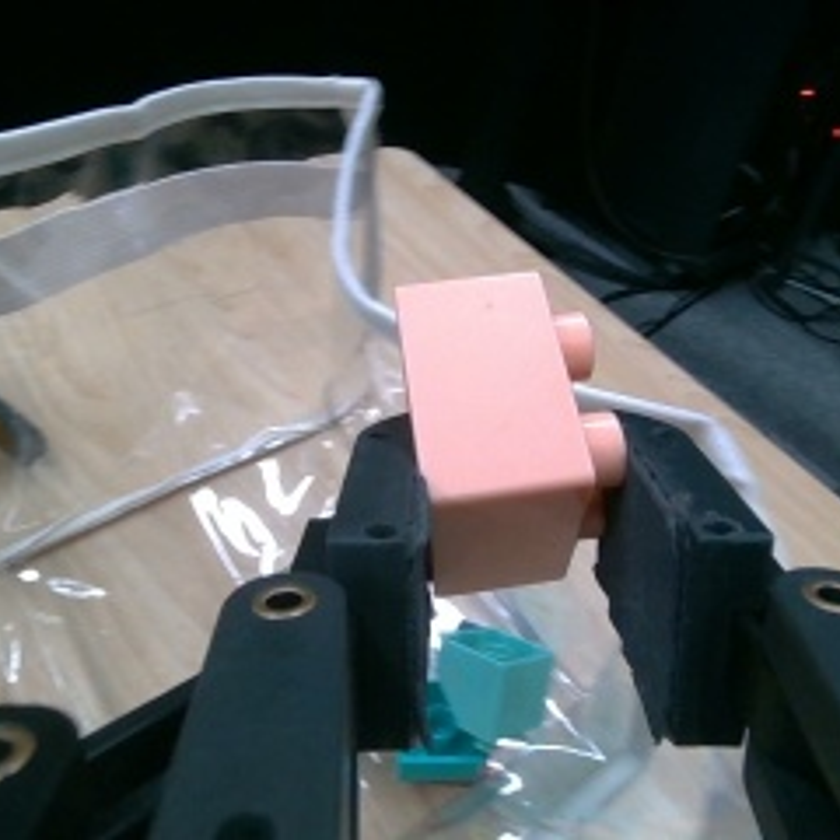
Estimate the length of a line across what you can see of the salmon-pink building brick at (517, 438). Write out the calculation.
Real size ≈ 4.1 cm
Edges: (495, 276), (538, 581)
Size in the image = sqrt((538 - 495)^2 + (581 - 276)^2) = 308 px
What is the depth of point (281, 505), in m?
0.391
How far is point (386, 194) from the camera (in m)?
0.636
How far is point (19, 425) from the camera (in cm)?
38.2
